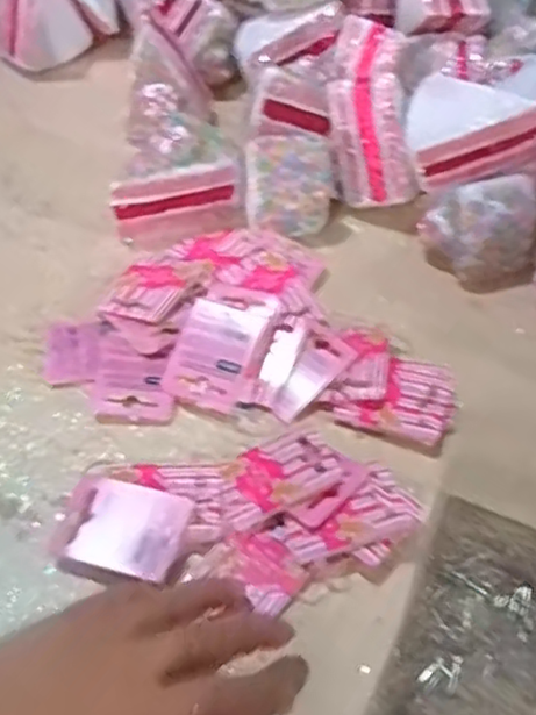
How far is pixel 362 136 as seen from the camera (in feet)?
1.757

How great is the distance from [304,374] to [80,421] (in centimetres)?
13.2

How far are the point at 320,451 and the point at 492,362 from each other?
0.149 m

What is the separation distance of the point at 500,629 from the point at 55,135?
48.4 cm

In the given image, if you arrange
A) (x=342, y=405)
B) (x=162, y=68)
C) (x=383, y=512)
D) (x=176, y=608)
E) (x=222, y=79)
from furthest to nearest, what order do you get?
1. (x=222, y=79)
2. (x=162, y=68)
3. (x=342, y=405)
4. (x=383, y=512)
5. (x=176, y=608)

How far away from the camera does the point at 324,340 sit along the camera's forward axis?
477 mm

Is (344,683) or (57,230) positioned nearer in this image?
(344,683)

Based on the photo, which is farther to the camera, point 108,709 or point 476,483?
point 476,483

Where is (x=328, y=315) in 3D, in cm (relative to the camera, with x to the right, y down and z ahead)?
(4.0, -2.8, 50.7)

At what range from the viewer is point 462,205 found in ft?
1.651

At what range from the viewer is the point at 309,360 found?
46.9 cm

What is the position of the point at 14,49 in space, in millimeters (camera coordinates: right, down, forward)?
(-216, -263, 667)

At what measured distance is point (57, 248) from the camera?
0.534 meters

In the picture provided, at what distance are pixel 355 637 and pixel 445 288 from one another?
0.256 metres

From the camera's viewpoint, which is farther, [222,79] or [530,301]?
[222,79]

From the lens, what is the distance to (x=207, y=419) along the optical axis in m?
0.451

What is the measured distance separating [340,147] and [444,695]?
1.200 ft

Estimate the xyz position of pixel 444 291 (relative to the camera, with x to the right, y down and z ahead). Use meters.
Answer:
(0.123, -0.046, 0.533)

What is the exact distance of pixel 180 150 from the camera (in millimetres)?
519

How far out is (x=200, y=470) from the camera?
1.384 ft

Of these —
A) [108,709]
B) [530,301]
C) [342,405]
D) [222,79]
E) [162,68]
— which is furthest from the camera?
[222,79]

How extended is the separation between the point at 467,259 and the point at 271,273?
133 mm

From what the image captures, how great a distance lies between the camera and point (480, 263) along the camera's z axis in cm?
51.5
